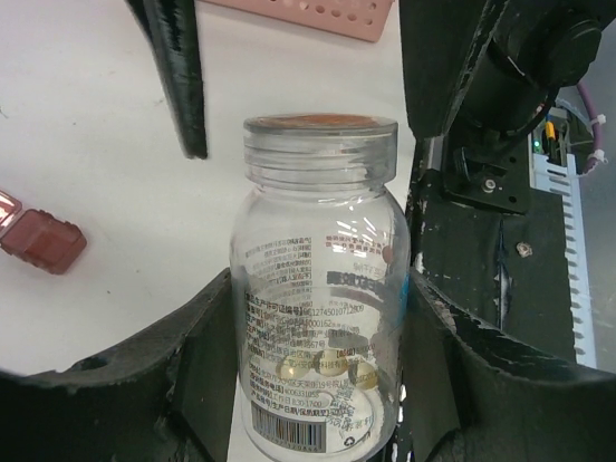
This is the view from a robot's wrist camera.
Operator: Need depth of the point at column 356, row 166 from the camera. Give it in cm. Roughly is fine.
Robot: 10
Operator: checking depth order, the point at column 515, row 268 or the point at column 487, row 22 nearer the camera?
Robot: point at column 487, row 22
Operator: From where this photo was taken, how far away is the point at column 144, row 289, in cm? Roughly is fine.
Robot: 27
Operator: How far is the point at column 153, row 190 from me, looking through this camera, in cm? Roughly is fine.
Robot: 31
Operator: Report the depth value at the point at column 504, row 31. Give it in cm. Roughly is fine.
Robot: 27
Operator: What's the depth to the point at column 262, row 230, in cm? Roughly is fine.
Robot: 10
